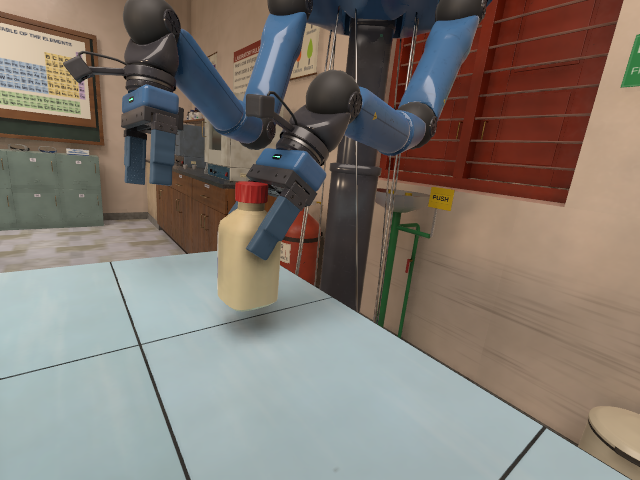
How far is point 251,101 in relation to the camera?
34.4cm

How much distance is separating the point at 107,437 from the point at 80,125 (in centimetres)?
484.4

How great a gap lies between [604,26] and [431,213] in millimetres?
1004

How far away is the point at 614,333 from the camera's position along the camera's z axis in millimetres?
1144

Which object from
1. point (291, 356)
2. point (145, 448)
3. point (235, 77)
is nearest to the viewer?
point (145, 448)

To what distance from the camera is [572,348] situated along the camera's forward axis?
124.7 cm

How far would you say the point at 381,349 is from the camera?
0.418 metres

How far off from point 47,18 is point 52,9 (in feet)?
0.382

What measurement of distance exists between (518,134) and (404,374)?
1697mm

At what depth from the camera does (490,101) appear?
67.45 inches

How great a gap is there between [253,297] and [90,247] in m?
3.630

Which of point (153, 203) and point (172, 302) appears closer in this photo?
point (172, 302)

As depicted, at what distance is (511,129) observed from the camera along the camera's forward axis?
5.398 ft

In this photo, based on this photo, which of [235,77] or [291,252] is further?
[235,77]

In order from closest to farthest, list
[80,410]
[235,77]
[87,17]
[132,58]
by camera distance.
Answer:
[80,410]
[132,58]
[235,77]
[87,17]

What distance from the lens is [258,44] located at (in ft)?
9.774

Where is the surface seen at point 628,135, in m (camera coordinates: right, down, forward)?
(1.042, -0.353, 1.075)

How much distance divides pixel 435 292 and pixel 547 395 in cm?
62.3

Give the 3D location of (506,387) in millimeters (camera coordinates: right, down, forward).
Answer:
(853, 675, 1456)

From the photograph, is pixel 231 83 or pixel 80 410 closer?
pixel 80 410

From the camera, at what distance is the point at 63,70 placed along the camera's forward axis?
3694 mm

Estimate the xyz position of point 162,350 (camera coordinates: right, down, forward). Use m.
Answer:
(-0.185, 0.129, 0.373)

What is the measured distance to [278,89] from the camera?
76.6 cm
